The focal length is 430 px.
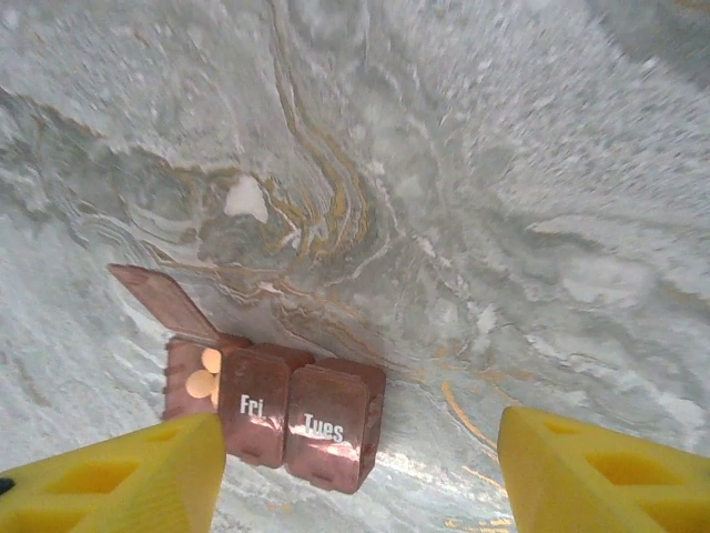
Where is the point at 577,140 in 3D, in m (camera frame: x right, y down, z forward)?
(0.068, -0.039, 0.133)

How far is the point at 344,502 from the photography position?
167mm

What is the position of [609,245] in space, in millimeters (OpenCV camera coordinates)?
(77, -6, 131)

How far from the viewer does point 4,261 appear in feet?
0.780

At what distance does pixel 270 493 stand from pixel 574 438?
14.3cm

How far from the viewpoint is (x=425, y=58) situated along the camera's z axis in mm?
150

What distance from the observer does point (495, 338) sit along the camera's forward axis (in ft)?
0.473

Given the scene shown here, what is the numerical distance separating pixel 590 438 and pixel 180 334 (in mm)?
143

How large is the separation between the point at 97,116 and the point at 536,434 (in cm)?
23.0

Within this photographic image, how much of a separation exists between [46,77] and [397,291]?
0.703 ft

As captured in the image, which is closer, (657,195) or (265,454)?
(657,195)

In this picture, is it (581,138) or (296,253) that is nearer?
(581,138)

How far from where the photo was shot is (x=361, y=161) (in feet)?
0.523

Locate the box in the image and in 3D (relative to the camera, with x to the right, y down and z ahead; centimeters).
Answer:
(305,416), at (-1.7, 5.0, 14.4)

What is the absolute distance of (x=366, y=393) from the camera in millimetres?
139

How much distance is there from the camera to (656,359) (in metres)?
0.127

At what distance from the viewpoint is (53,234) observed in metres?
0.222

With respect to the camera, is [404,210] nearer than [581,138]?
No
